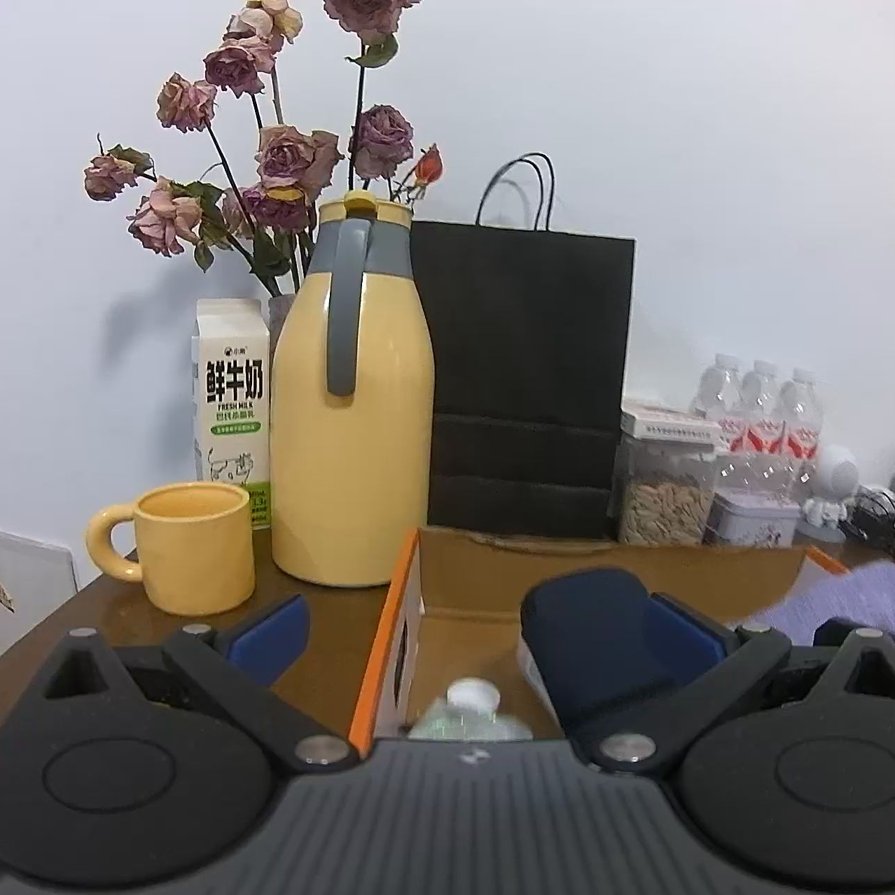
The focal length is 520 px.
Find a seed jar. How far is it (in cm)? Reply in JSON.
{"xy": [666, 491], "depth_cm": 52.4}
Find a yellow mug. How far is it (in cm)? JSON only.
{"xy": [193, 547], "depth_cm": 32.0}
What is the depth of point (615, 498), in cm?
56.5
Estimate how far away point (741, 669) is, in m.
0.076
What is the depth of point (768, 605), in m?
0.380
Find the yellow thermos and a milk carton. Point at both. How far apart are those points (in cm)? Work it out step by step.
Yellow thermos: at (351, 449), depth ~ 38.1 cm
Milk carton: at (232, 407), depth ~ 45.9 cm
Difference across the image ~ 14.7 cm
Depth difference = 45.9 - 38.1 = 7.8 cm
Straight-line distance = sqrt(difference across the image**2 + depth difference**2) = sqrt(14.7**2 + 7.8**2) = 16.6 cm
